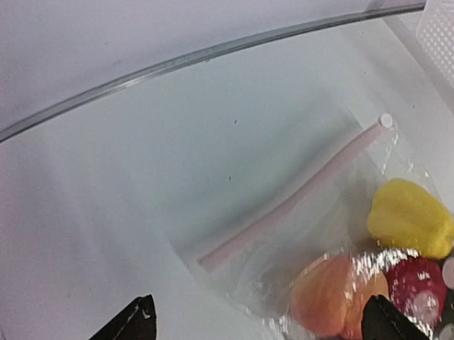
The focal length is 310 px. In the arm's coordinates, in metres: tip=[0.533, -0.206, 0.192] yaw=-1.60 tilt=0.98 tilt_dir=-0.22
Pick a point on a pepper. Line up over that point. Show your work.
Pepper: pixel (407, 217)
Where the gripper would land: (204, 315)
Gap right in the image ≈ 0.171 m
Gap up in the image ≈ 0.080 m
Image right, in the arm's axes = (cos(yaw), sin(yaw)) = (cos(-1.60), sin(-1.60)) = (-0.029, -1.000)
Image up, in the arm's axes = (-sin(yaw), cos(yaw)) = (1.000, -0.029)
Move = gap right × image right + gap up × image up = 0.171 × (-0.029, -1.000) + 0.080 × (1.000, -0.029) = (0.075, -0.173) m
Target = tip + move = (0.533, -0.206) + (0.075, -0.173) = (0.608, -0.379) m
Length of the move = √(0.075² + (-0.173)²) = 0.189 m
Lined up already (within 0.02 m)? 0.189 ≥ 0.02, so no
